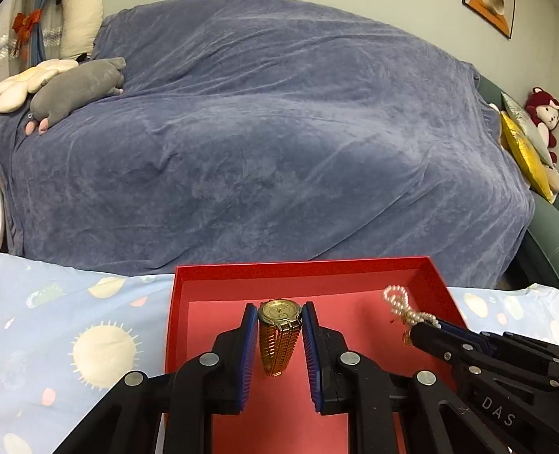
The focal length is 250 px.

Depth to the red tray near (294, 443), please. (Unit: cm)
13.0 cm

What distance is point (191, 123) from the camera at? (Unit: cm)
57.4 cm

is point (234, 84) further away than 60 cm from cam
Yes

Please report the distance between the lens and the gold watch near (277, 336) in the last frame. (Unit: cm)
11.8 cm

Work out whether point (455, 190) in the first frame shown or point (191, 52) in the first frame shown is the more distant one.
Point (191, 52) in the first frame shown

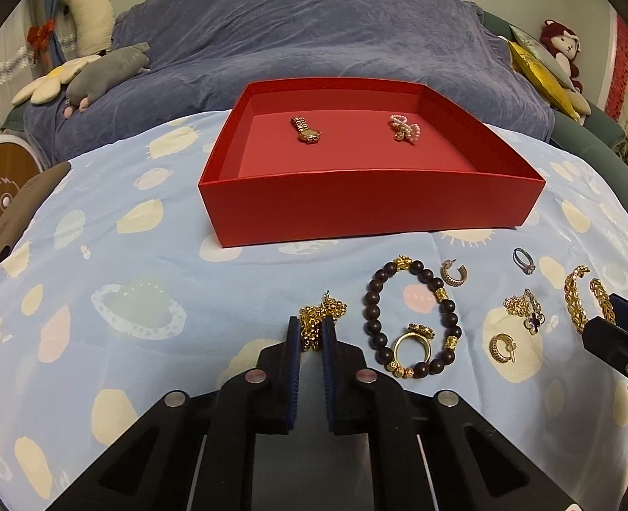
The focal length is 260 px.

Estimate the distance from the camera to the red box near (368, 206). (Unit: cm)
14.6 cm

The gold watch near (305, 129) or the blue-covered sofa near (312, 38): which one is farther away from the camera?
The blue-covered sofa

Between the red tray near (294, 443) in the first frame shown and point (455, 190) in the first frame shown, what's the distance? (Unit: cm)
77.8 cm

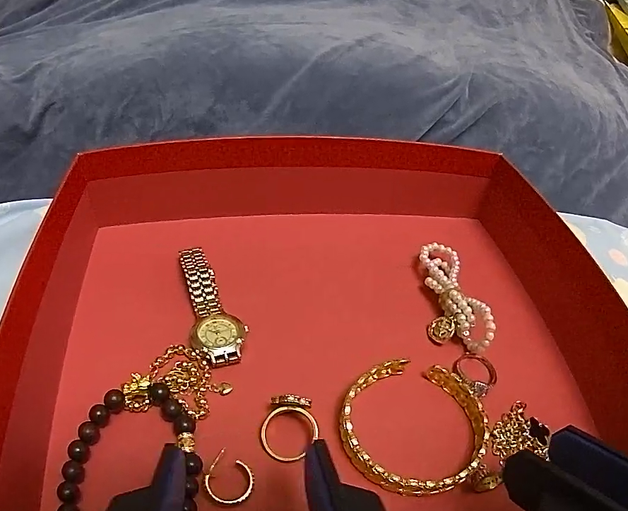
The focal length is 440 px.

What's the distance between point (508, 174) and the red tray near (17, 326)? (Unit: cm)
25.4 cm

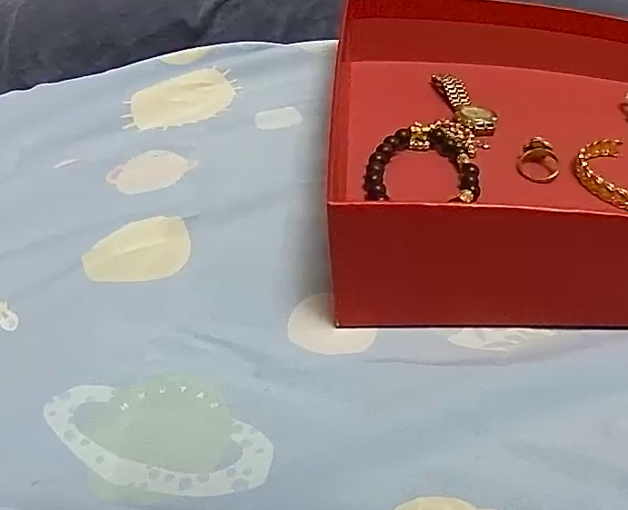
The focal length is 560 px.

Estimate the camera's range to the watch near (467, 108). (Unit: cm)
29.2 cm

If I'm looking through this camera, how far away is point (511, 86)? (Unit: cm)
32.8 cm

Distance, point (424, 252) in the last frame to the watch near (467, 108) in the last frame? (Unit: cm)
16.2 cm

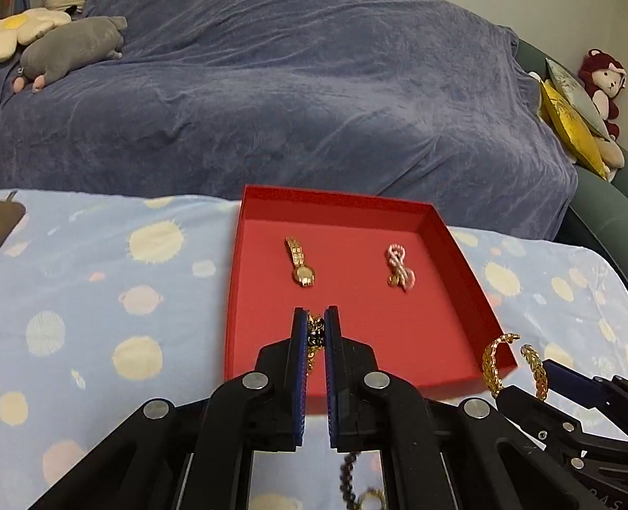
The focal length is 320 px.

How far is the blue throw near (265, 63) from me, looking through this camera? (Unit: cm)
92.6 cm

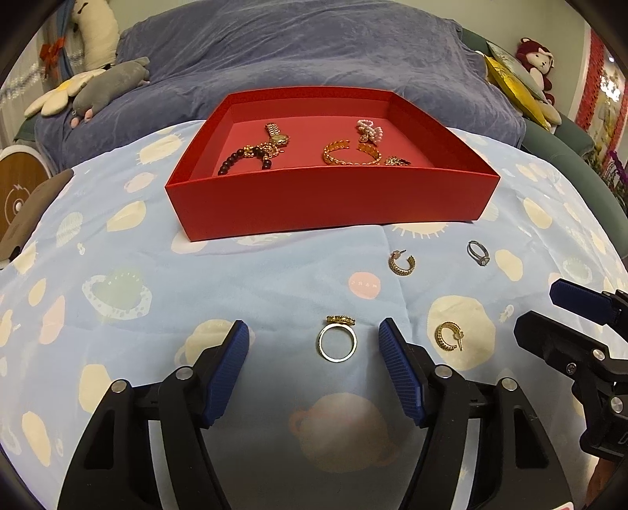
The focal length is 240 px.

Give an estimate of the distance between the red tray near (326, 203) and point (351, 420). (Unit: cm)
12.4 cm

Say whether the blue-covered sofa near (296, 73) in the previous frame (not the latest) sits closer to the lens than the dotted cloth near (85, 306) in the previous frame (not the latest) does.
No

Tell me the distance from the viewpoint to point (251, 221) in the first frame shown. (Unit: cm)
64.2 cm

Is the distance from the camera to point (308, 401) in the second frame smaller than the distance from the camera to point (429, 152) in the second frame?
Yes

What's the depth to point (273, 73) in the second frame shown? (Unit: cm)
61.8 cm

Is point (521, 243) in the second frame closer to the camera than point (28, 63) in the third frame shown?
Yes

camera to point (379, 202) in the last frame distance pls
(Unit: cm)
15.5 cm

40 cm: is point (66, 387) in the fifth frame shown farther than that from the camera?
No

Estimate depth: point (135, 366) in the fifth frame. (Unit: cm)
22.2 cm

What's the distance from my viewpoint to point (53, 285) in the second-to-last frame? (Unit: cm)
24.6 cm

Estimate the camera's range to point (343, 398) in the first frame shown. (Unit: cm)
5.8 cm

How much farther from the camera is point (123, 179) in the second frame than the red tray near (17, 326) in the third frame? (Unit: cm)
10.0 cm

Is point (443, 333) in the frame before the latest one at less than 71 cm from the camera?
Yes

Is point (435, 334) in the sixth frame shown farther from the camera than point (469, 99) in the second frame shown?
No

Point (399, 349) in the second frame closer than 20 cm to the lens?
Yes

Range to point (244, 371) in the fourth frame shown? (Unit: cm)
17.2 cm

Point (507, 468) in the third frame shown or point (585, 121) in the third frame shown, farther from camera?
Point (585, 121) in the third frame shown

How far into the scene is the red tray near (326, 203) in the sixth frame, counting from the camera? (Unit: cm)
15.1 cm

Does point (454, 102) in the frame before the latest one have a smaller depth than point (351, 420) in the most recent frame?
No

